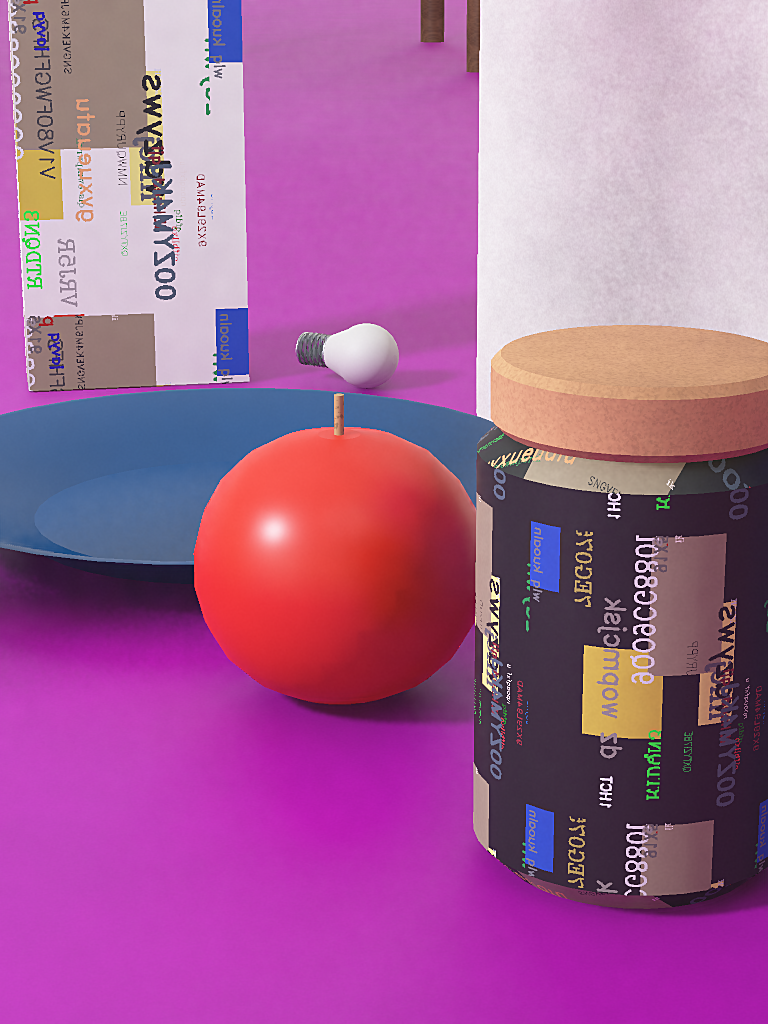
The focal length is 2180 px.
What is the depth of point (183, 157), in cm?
87.0
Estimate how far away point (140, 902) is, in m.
0.453
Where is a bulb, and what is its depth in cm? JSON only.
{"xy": [352, 354], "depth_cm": 87.8}
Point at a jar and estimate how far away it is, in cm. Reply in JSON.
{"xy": [624, 614], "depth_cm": 42.6}
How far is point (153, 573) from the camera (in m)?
0.642
